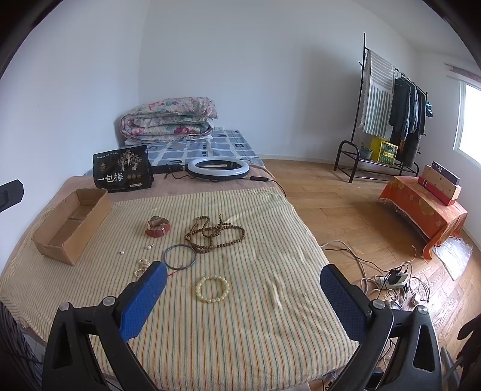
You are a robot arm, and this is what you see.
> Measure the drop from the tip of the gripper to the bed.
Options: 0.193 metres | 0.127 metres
0.193 metres
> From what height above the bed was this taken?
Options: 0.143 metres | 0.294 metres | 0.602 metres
0.294 metres
